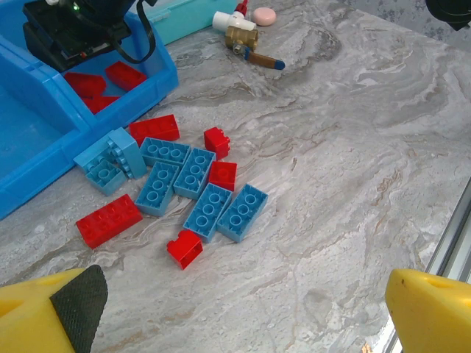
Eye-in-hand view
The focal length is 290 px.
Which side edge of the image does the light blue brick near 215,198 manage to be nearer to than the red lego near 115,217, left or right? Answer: Right
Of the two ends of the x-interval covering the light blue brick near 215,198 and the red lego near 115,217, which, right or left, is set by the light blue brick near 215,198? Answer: Right
